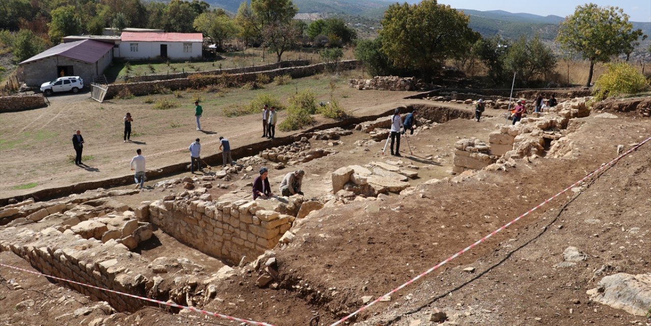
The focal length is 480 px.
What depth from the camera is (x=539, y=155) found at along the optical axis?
12516 mm

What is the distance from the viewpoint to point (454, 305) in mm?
5172

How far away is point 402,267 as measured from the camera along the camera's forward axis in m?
6.44

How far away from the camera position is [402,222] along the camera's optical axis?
308 inches

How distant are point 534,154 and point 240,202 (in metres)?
7.69

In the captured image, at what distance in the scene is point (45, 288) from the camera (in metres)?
8.99

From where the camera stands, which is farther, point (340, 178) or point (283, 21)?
point (283, 21)

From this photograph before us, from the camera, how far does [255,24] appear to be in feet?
191

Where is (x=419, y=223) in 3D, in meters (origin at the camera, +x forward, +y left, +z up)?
(7.81, -1.55, -1.00)

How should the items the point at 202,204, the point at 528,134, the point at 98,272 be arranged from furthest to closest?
the point at 528,134
the point at 202,204
the point at 98,272

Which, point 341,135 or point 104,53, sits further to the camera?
point 104,53

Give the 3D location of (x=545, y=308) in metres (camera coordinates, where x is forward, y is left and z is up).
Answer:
(4.92, -2.27, -1.50)

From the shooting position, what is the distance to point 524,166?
1059cm

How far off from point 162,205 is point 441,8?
23.4 m

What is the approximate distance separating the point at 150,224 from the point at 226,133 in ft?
33.1

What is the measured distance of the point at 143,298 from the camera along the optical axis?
7.32 m

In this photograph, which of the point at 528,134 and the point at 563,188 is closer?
the point at 563,188

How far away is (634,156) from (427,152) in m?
6.91

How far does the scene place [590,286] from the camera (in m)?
5.21

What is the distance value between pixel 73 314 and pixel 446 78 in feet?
101

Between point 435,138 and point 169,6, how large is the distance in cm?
6112

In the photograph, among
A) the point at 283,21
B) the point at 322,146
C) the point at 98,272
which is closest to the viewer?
the point at 98,272

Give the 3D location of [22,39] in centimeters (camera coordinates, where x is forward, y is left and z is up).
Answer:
(4219, 2680, 1087)
